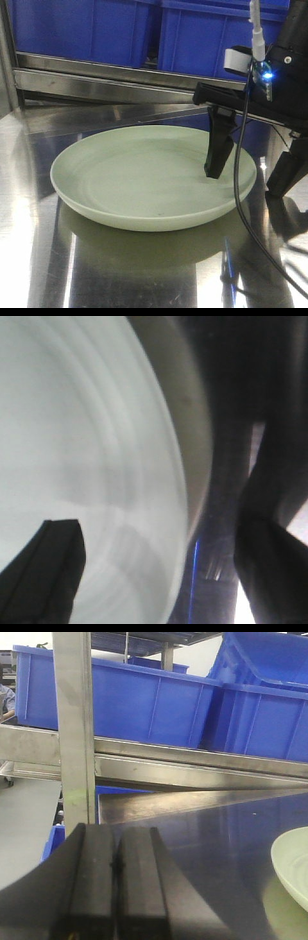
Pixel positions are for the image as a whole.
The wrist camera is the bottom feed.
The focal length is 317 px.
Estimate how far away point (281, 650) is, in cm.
93.5
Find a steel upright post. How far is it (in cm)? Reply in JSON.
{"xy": [72, 728], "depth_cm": 56.5}
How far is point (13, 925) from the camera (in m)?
0.058
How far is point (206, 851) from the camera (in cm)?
40.1
